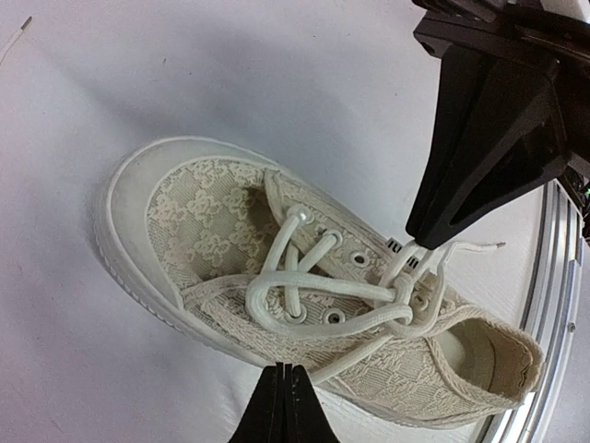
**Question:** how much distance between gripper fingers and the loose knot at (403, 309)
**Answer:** 5.1 cm from the fingertips.

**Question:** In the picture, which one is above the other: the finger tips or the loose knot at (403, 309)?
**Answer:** The loose knot at (403, 309) appears above the finger tips in the picture.

